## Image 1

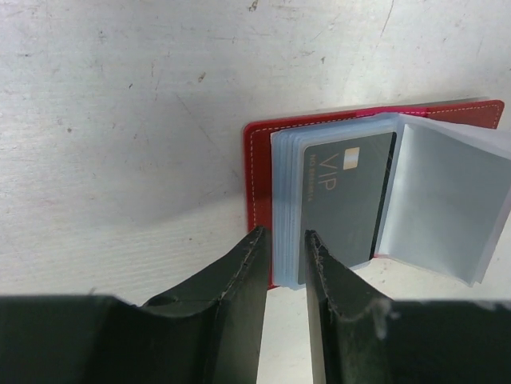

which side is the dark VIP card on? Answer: right
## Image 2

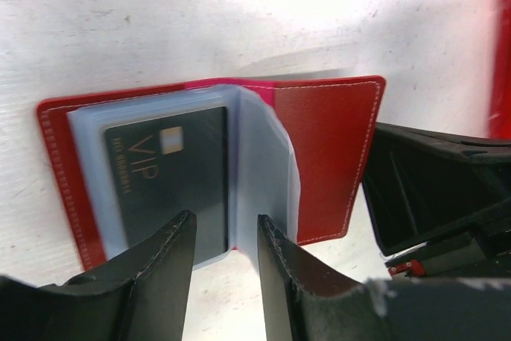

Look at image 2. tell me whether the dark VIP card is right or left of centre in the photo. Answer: left
